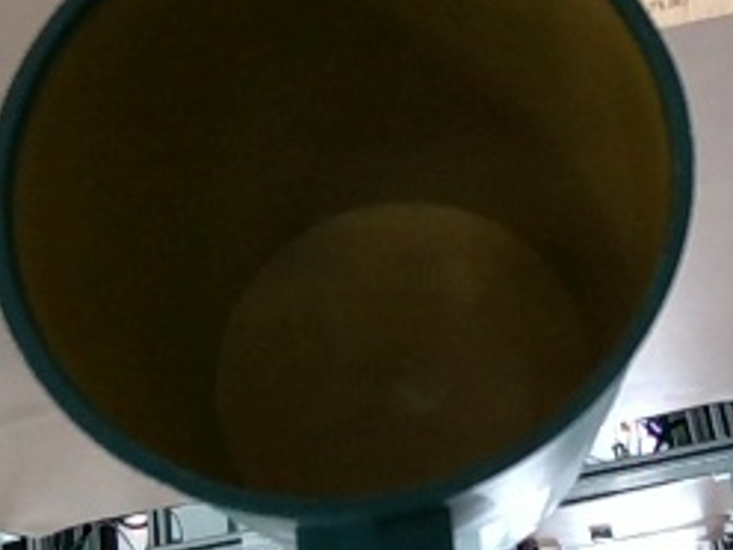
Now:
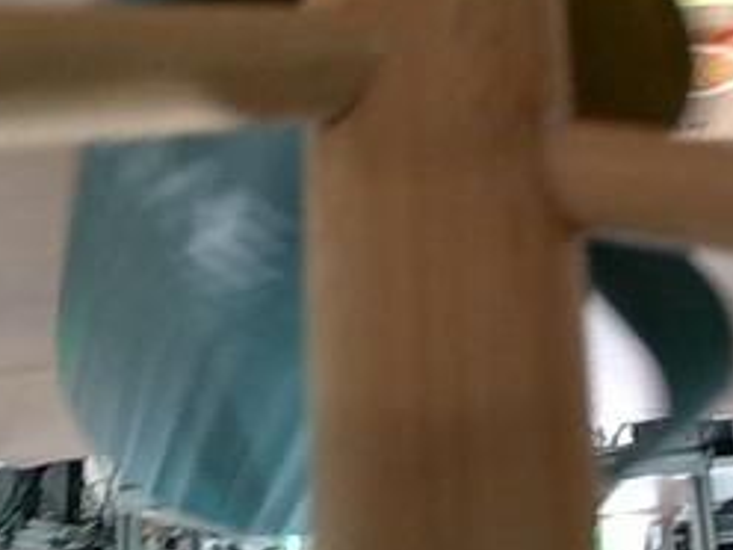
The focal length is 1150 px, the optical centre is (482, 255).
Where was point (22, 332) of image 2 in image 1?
[3, 366]
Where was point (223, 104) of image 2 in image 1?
moved
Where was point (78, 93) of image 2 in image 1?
moved
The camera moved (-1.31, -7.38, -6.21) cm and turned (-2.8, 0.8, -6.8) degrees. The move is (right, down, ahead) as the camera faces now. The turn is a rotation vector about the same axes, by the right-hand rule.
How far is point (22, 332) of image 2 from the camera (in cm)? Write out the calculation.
In image 1: (3, 366)
Lens distortion: small
With the camera's turn undone = (3, 366) rotated by (2.8, -0.8, 6.8) degrees = (-21, 252)
Parallax in y = 252 - 332 = -80 px
Pixels from centre = 252 - 255 = -3 px
Depth = (focal length * move down - pixels from centre * move ahead) / parallax = (1150 * (-7.38) - (-3) * (-6.21)) / (-80) = (-8487 - 18.63) / (-80) = -8505.63 / (-80) = 106.3 cm
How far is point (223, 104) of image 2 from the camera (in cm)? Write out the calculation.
In image 1: it moved, so can't triangulate
Depth by eye ~ 8.6 cm
